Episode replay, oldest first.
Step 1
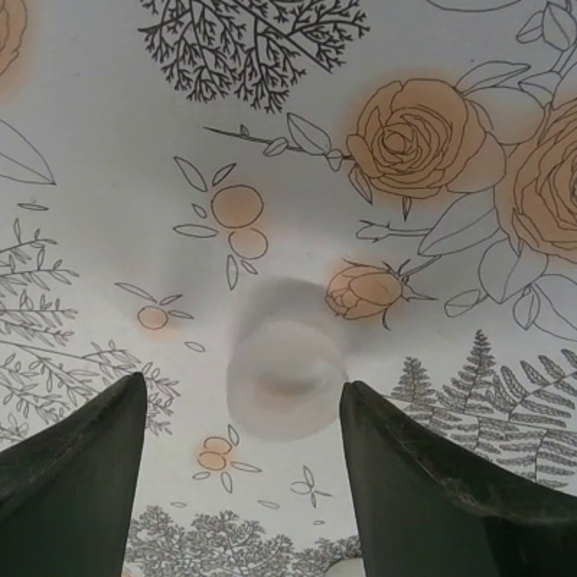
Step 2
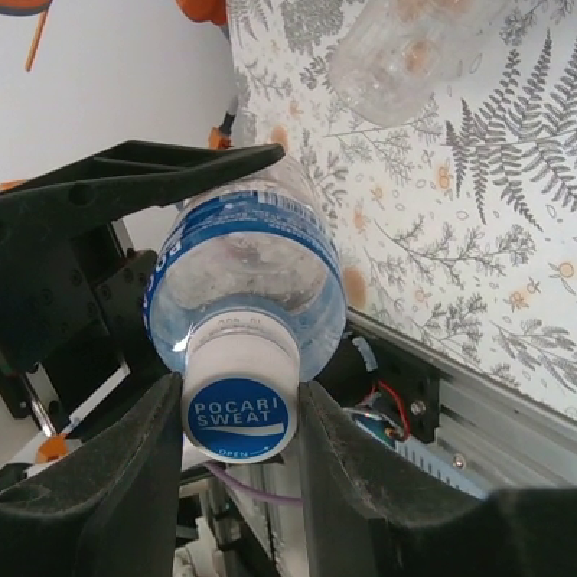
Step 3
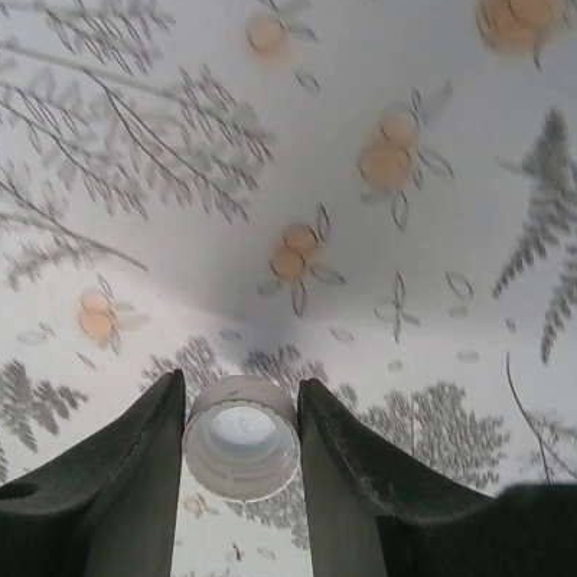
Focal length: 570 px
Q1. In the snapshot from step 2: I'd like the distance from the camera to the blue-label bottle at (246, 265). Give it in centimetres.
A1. 16.3

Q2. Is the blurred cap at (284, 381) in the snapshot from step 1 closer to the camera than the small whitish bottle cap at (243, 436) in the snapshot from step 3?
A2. nope

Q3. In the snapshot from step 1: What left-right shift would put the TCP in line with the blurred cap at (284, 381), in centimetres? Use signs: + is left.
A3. -1.2

